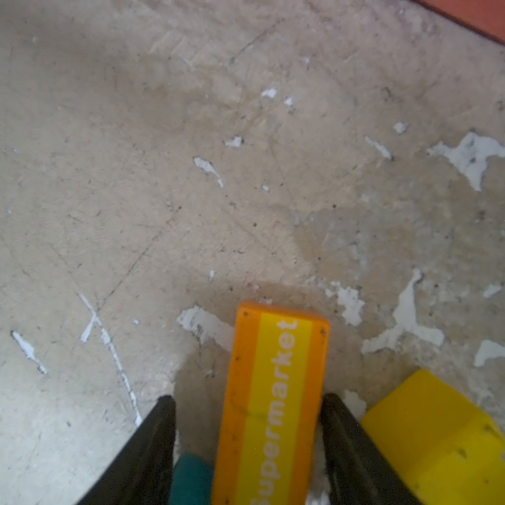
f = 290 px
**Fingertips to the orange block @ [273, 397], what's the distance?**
1.6 centimetres

